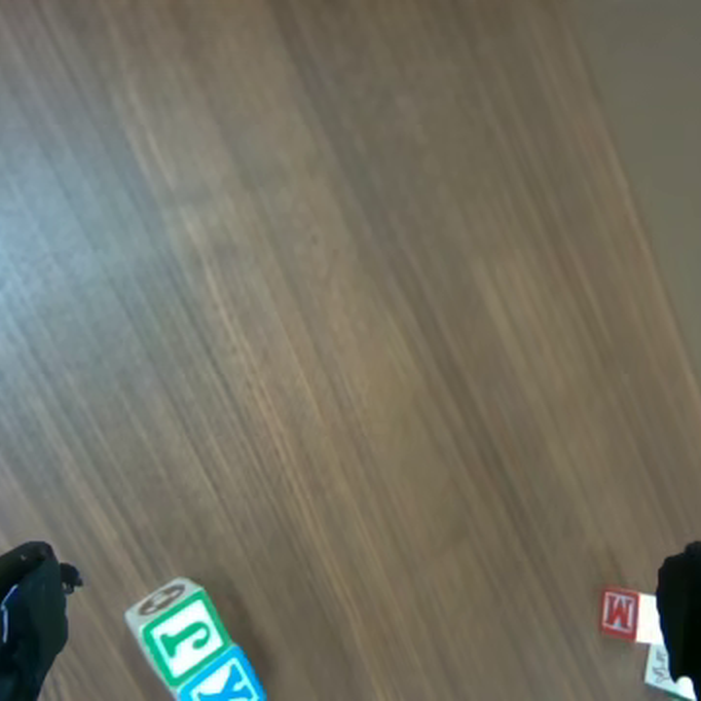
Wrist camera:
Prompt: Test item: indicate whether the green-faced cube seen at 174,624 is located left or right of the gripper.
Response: left

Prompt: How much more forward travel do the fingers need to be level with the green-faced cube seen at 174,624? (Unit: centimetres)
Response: 11.1 cm

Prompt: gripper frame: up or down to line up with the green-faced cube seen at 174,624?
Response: down

